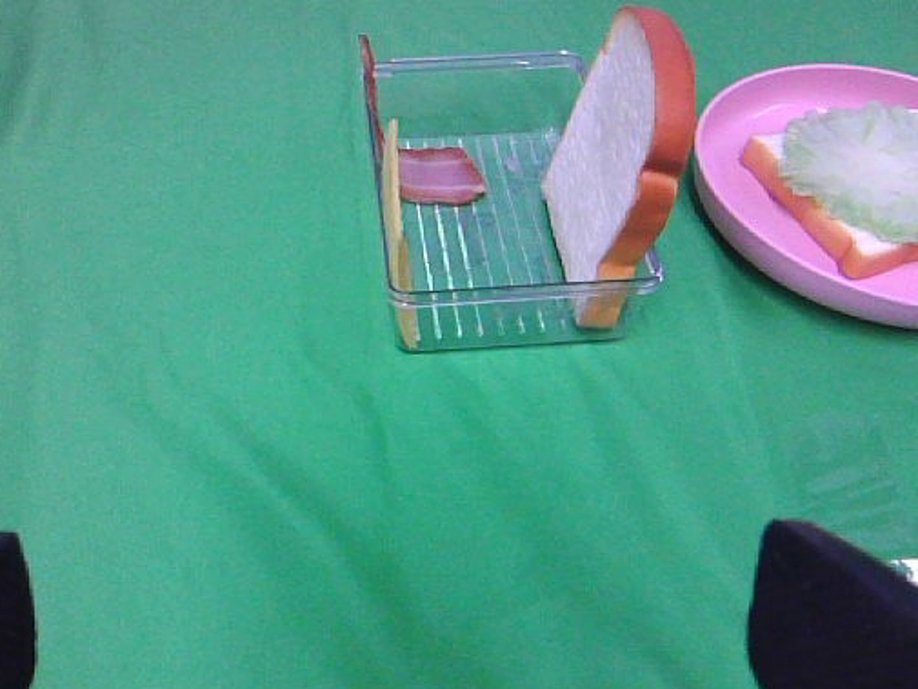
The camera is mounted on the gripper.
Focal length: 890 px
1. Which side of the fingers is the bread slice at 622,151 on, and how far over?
11.2 centimeters right
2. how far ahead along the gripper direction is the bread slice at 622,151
32.0 centimeters
